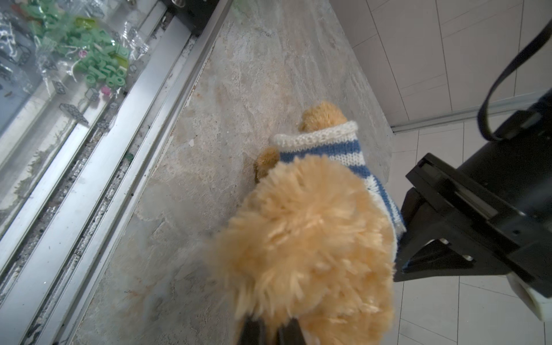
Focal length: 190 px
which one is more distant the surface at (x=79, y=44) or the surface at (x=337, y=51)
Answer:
the surface at (x=337, y=51)
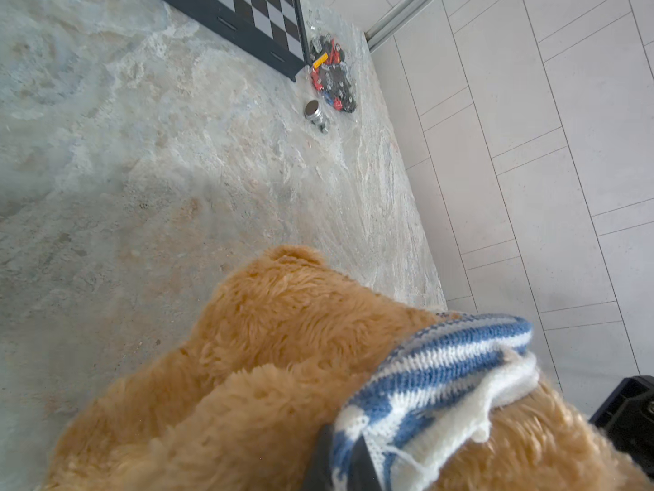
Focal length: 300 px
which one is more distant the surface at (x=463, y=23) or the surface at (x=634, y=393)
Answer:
the surface at (x=463, y=23)
